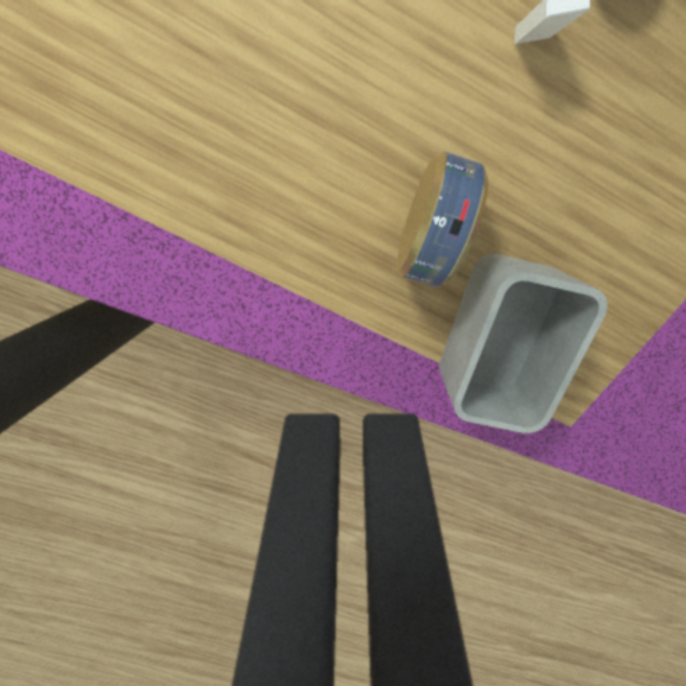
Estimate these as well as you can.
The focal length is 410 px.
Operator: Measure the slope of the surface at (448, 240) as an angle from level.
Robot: 8 degrees
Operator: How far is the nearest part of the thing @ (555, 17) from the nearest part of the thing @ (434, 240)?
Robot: 3.0 inches
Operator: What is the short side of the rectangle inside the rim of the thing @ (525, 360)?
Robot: 2.7 inches
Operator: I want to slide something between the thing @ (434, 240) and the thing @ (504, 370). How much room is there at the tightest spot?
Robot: 1.3 inches
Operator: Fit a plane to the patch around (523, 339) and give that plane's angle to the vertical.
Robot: 90 degrees
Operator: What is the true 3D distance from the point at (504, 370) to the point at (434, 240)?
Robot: 6.8 inches
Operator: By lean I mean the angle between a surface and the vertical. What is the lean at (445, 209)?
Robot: 76 degrees
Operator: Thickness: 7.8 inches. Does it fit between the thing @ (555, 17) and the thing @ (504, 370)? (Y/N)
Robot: N
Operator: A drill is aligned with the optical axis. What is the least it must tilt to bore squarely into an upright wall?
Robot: 68 degrees
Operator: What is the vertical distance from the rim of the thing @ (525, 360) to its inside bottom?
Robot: 2.6 inches
